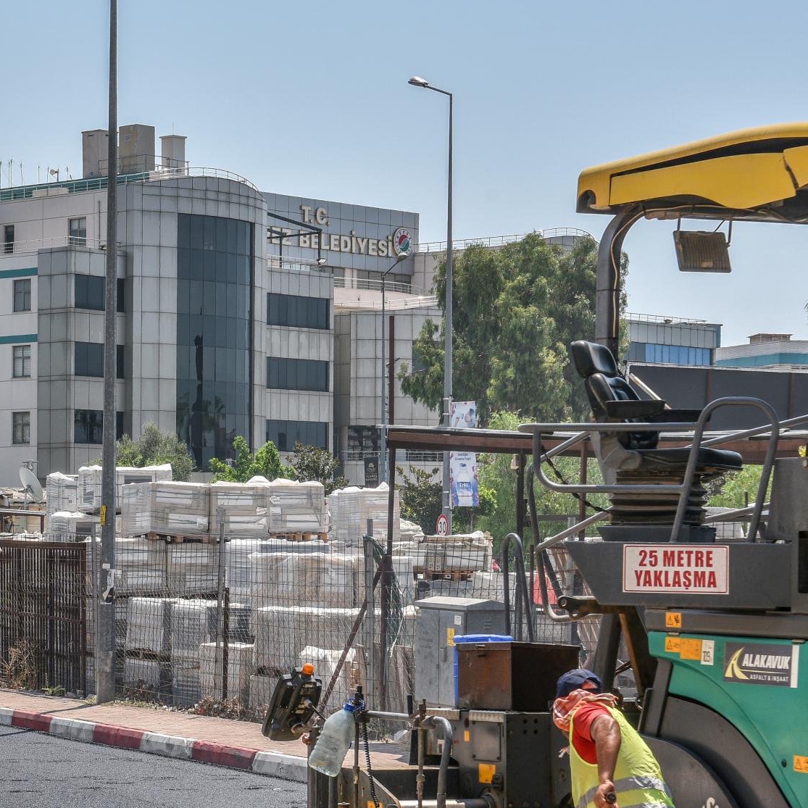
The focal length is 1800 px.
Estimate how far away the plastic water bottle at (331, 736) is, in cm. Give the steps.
Opposite edges: (350, 704), (318, 772)
Physical size: about 37.5 cm
Apparent size = sqrt((350 - 318)^2 + (772 - 704)^2) = 75 px
Distance = focal length * physical size / apparent size = 1800 * 37.5 / 75 = 900.0 cm
